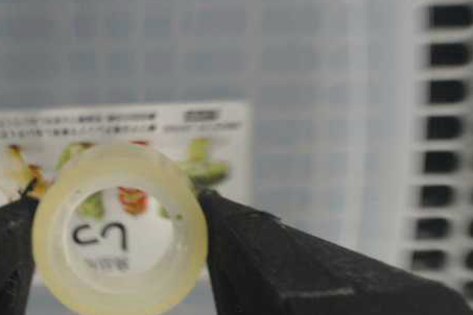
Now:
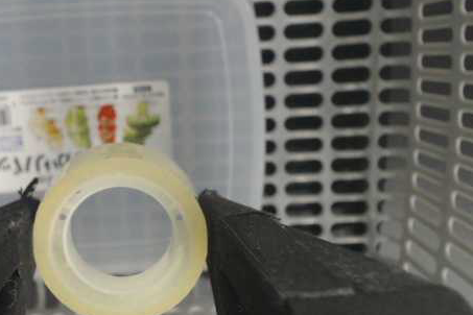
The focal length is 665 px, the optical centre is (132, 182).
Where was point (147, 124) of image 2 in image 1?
[206, 178]
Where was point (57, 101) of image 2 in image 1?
[45, 134]
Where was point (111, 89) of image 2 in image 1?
[144, 114]
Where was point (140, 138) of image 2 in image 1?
hidden
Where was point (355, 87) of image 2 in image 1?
out of view
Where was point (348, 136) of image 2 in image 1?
out of view
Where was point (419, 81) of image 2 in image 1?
out of view
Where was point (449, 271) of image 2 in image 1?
out of view
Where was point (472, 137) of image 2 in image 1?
out of view
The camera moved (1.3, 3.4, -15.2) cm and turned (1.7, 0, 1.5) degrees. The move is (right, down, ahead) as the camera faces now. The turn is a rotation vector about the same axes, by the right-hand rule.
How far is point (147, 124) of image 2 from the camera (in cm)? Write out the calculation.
Same point in image 1: (206, 178)
Lens distortion: small
Without the rotation = (206, 178) rotated by (-1.7, 0, -1.5) degrees = (206, 196)
Shift in y = 196 - 124 = 72 px
Pixels from centre = 196 - 182 = 14 px
Depth = (focal length * move down - pixels from centre * move ahead) / shift = (665 * 3.4 - 14 * (-15.2)) / 72 = (2261 - (-212.8)) / 72 = 2473.8 / 72 = 34.4 cm
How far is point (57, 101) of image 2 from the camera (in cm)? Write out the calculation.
Same point in image 1: (45, 134)
Lens distortion: small
Without the rotation = (45, 134) rotated by (-1.7, 0, -1.5) degrees = (44, 156)
Shift in y = 156 - 101 = 55 px
Pixels from centre = 156 - 182 = -26 px
Depth = (focal length * move down - pixels from centre * move ahead) / shift = (665 * 3.4 - (-26) * (-15.2)) / 55 = (2261 - 395.2) / 55 = 1865.8 / 55 = 33.9 cm
